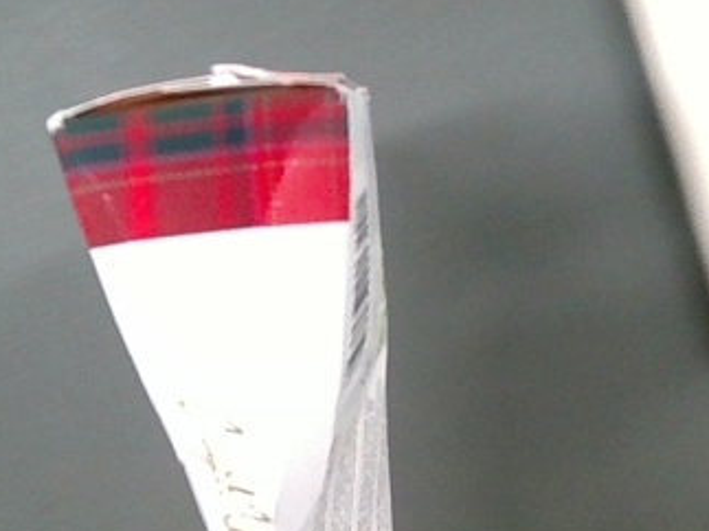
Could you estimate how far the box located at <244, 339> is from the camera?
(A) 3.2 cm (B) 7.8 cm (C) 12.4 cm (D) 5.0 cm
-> C
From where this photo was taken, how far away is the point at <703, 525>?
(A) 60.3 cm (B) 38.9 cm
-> B
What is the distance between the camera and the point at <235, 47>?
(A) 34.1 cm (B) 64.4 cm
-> A
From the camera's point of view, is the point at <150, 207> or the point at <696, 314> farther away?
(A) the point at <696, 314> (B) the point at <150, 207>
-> A
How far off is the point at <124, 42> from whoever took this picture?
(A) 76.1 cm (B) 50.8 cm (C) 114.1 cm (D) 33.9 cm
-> D
